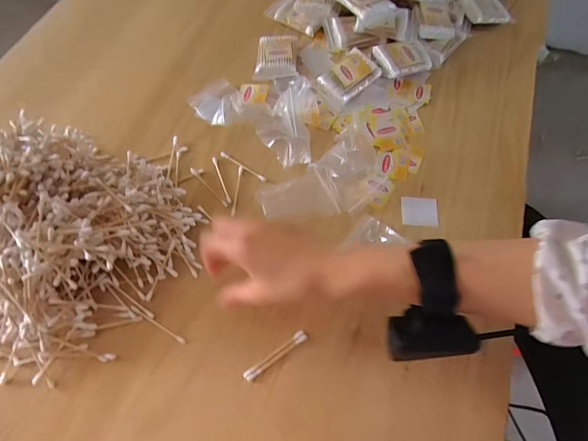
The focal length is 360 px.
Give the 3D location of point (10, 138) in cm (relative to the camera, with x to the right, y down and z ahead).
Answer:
(-28.7, -8.3, 37.0)

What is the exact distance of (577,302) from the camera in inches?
9.40

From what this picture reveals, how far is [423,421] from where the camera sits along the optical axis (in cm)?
34.8

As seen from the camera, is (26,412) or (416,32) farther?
(416,32)

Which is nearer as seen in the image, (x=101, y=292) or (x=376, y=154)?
(x=101, y=292)

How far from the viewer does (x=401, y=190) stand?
45.1 centimetres

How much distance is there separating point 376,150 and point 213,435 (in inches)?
14.53

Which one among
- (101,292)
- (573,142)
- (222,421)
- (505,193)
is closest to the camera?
(222,421)

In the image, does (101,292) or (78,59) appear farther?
(78,59)

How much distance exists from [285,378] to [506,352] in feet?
0.710

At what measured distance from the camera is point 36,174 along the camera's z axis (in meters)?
0.369

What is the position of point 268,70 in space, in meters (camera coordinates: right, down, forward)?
(-0.036, -0.213, 0.517)

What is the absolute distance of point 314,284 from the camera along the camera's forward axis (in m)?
0.288

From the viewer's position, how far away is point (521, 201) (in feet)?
1.437

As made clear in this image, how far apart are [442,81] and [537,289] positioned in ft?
1.203

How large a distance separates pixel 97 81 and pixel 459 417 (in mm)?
590

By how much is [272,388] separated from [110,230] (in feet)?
0.752

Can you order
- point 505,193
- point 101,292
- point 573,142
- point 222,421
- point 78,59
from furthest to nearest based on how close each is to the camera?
1. point 573,142
2. point 78,59
3. point 505,193
4. point 101,292
5. point 222,421

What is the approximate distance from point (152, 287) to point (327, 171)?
242mm

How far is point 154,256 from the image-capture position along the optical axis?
1.295 feet

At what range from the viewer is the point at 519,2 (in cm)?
58.3

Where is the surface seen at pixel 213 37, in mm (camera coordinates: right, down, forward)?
(-124, -280, 555)

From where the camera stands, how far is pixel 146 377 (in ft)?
1.192
